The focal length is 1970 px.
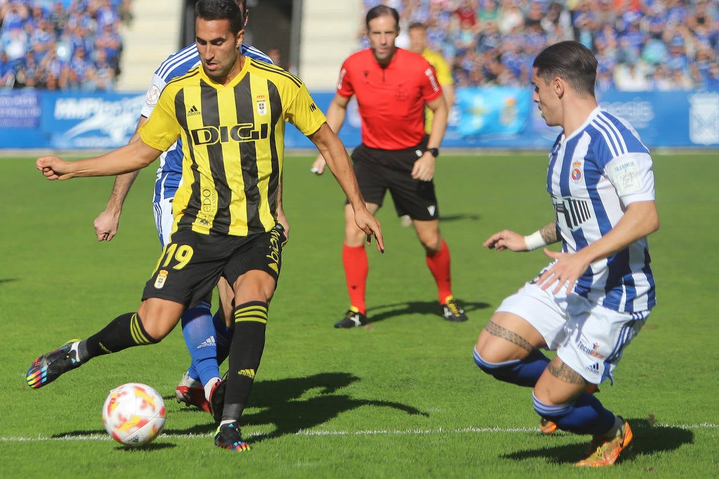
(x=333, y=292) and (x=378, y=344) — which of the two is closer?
(x=378, y=344)

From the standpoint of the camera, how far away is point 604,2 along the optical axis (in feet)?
171

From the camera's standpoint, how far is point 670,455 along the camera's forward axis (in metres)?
8.86

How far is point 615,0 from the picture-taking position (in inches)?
2050

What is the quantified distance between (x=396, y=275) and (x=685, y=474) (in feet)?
36.1

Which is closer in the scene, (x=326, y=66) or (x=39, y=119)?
(x=39, y=119)

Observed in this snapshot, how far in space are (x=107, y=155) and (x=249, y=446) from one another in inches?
59.9

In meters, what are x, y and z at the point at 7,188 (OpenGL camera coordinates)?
(-5.68, 0.82, -31.80)

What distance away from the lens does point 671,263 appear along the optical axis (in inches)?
784

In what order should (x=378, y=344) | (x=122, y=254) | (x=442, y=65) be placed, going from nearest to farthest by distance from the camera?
(x=378, y=344), (x=122, y=254), (x=442, y=65)

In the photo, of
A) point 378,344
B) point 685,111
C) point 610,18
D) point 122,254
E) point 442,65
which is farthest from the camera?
point 610,18

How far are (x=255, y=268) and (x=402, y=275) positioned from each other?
10.1m

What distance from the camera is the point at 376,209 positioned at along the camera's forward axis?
1574 centimetres

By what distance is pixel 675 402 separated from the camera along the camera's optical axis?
1089 cm

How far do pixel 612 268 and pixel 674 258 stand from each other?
1234 cm

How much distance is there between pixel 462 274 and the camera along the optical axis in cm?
1930

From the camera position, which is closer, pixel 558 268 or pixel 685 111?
pixel 558 268

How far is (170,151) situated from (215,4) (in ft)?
6.48

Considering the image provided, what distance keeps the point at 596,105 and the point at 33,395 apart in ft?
13.2

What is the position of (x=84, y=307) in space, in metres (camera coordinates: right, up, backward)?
(-2.20, -0.54, -15.77)

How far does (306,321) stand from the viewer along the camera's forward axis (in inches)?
597

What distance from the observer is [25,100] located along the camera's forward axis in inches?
1689

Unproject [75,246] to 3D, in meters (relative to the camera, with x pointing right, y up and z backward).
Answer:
(-3.15, -0.08, -21.80)
